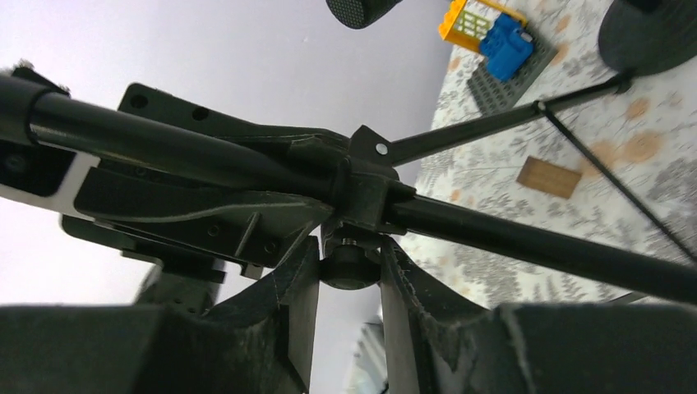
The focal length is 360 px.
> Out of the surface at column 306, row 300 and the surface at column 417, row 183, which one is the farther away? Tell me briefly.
That would be the surface at column 417, row 183.
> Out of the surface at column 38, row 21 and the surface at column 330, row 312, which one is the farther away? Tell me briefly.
That would be the surface at column 330, row 312.
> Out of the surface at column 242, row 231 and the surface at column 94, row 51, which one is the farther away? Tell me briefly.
That would be the surface at column 94, row 51.
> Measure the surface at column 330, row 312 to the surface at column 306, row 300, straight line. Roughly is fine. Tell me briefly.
Best guess: 70 cm.
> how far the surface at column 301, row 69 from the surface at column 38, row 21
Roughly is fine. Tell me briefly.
My estimate is 42 cm.
